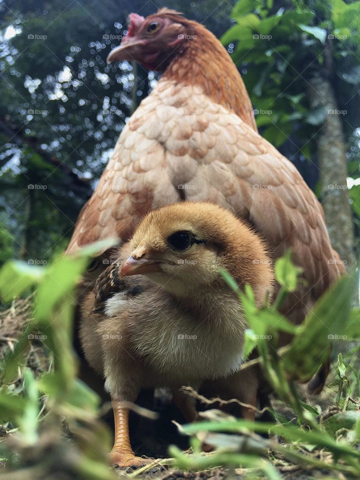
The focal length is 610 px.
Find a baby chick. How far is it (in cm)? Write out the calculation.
Position in the image: (173, 308)
Edges: (111, 459), (224, 210)
Size in pixels = √((224 − 111)² + (459 − 210)²) = 273 px
True size ≈ 10.5 cm
Depth = focal length × true size ÷ size in pixels = 610 × 10.5 ÷ 273 = 23.5 cm
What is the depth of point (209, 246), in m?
0.230
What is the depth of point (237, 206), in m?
0.264
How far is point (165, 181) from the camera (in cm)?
26.5
